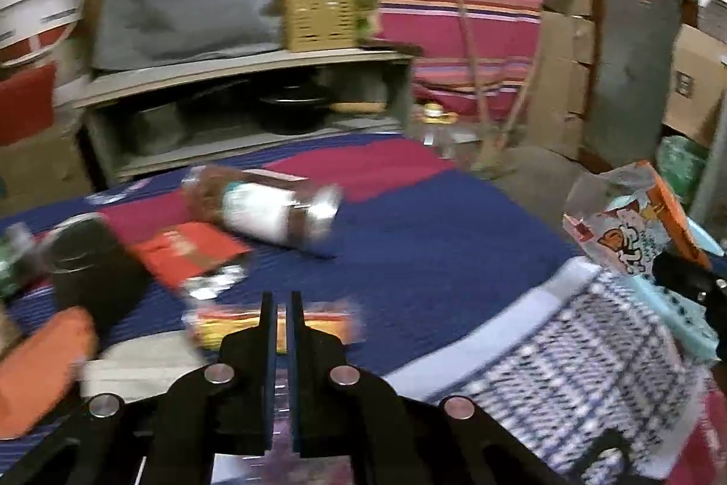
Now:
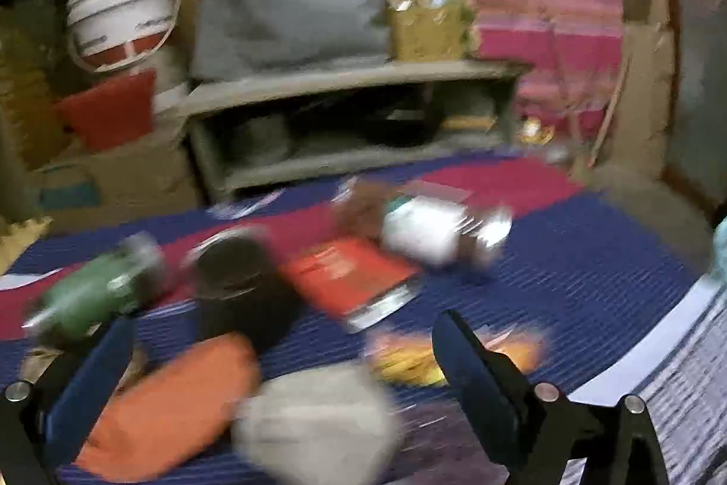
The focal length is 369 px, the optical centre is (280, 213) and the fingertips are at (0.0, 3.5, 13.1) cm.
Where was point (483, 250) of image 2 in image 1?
[313, 227]
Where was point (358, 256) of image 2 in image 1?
[202, 235]
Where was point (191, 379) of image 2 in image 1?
[46, 348]
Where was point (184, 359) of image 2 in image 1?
[42, 331]
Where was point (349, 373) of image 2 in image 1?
[174, 340]
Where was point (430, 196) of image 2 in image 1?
[268, 178]
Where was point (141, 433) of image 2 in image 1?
[13, 396]
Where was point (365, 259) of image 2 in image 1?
[207, 238]
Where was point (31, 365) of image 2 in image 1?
out of view
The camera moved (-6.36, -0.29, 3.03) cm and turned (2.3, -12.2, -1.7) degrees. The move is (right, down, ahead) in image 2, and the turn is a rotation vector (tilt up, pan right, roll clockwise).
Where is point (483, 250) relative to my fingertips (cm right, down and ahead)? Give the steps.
Same point in image 1: (313, 227)
Lens distortion: too large to triangulate
Depth by eye: about 23.4 cm
Right of the camera: about 14.5 cm
Down from the camera: about 2.6 cm
Offset = (right, down, depth) - fingertips = (14.5, 2.6, 23.4) - (0.0, 3.5, 13.1) = (14.5, -0.9, 10.3) cm
Would the fingertips close on that exact spot? no
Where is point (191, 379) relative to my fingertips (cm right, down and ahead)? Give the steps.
Same point in image 1: (46, 348)
Lens distortion: too large to triangulate
Depth by eye: about 20.1 cm
Right of the camera: about -5.3 cm
Down from the camera: about 10.0 cm
Offset = (right, down, depth) - fingertips = (-5.3, 10.0, 20.1) - (0.0, 3.5, 13.1) = (-5.3, 6.5, 7.0) cm
Would the fingertips close on that exact spot? no
